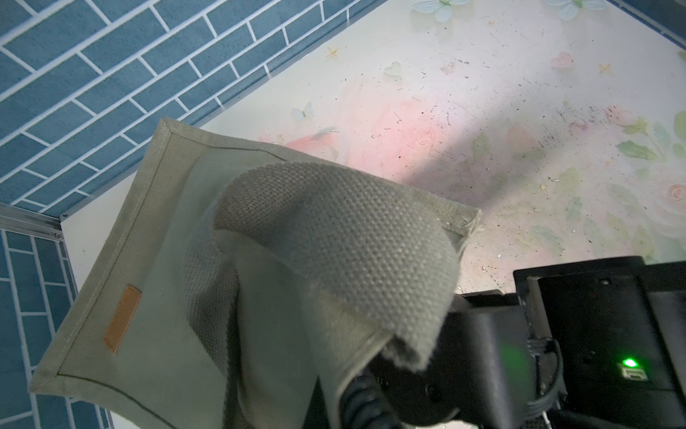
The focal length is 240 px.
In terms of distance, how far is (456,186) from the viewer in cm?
40.0

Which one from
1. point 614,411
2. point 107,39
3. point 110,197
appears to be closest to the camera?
point 614,411

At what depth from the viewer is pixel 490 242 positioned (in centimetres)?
37.2

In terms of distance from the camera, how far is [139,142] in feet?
1.580

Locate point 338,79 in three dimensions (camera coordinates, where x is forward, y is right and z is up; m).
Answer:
(0.485, 0.006, 0.283)

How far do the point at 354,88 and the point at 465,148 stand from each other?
0.236 m

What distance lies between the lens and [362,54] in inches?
19.36

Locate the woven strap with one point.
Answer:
(334,241)

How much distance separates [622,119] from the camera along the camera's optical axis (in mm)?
397

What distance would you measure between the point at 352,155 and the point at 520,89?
321 millimetres

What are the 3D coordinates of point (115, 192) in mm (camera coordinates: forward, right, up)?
(480, -439, 70)

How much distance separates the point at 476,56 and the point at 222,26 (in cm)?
47.0

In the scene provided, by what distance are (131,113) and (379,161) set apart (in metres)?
0.457

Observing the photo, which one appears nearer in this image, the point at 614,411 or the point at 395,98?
the point at 614,411

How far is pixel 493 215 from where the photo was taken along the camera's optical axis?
15.01 inches

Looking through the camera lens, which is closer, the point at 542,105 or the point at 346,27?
the point at 542,105

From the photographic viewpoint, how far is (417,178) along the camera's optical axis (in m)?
0.413

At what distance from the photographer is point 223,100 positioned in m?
0.517
